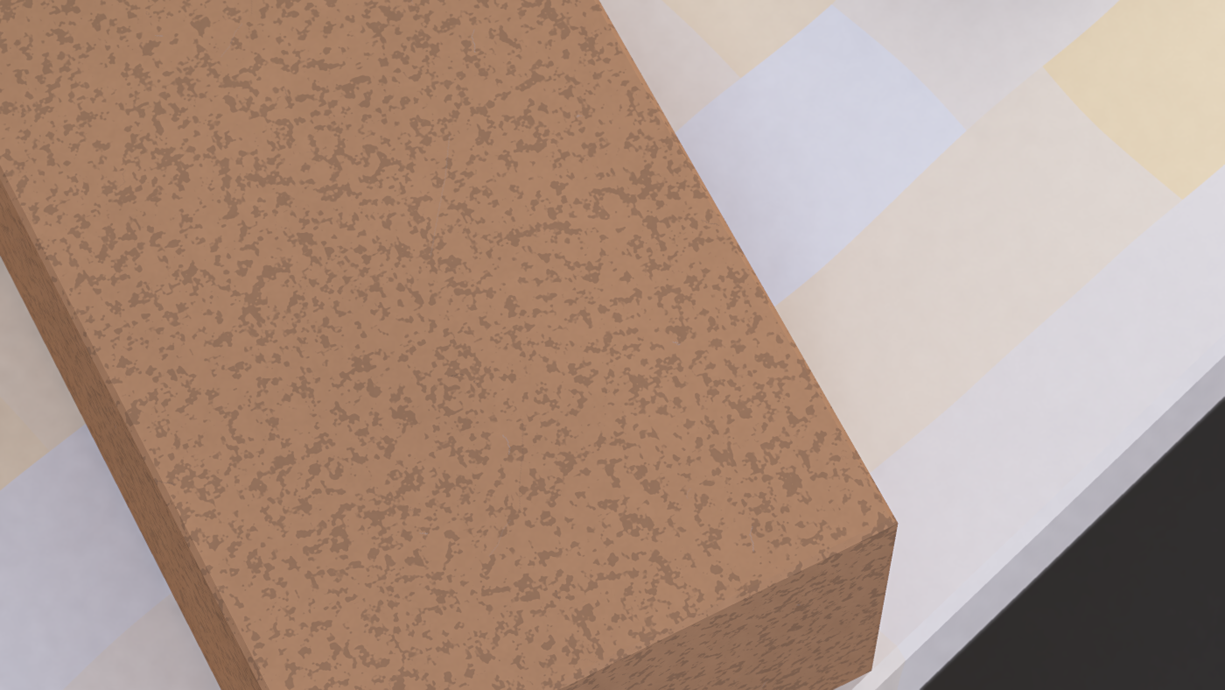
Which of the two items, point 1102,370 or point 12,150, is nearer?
point 12,150

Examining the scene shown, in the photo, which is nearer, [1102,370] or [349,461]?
[349,461]

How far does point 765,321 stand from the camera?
63.4cm

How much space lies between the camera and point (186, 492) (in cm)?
62.5

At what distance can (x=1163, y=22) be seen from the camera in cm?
72.2

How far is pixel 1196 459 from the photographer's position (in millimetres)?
1370

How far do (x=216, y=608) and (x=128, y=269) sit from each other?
48 millimetres

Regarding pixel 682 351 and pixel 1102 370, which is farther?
pixel 1102 370

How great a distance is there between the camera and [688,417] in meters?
0.629

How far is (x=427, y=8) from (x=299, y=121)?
0.079ft

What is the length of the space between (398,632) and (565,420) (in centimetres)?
3.7

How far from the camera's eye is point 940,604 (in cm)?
68.8

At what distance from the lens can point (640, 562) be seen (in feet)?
2.039

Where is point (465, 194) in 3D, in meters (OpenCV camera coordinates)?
(-0.020, -0.020, 0.641)

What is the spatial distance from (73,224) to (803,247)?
0.402 ft

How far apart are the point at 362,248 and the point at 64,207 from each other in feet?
0.134

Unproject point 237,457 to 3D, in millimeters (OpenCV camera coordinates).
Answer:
(-49, 15, 627)

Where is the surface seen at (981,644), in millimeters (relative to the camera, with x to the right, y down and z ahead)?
(105, 85, 1349)

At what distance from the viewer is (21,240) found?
0.655 metres

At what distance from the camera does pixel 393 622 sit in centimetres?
61.8

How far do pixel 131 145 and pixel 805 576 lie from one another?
0.356 feet
